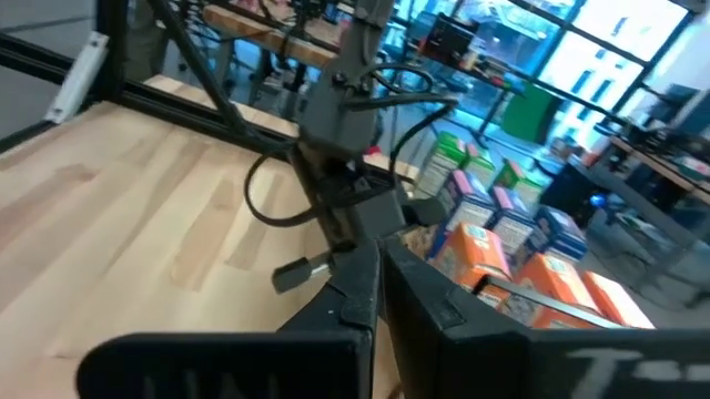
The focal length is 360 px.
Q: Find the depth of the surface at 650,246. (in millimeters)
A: 2958 millimeters
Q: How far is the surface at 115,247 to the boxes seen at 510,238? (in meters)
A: 0.432 meters
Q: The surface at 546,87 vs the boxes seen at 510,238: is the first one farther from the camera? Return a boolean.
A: true
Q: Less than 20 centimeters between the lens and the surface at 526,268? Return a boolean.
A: false
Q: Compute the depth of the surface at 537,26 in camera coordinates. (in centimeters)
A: 375.4 centimeters
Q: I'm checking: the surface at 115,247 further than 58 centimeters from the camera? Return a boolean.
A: false
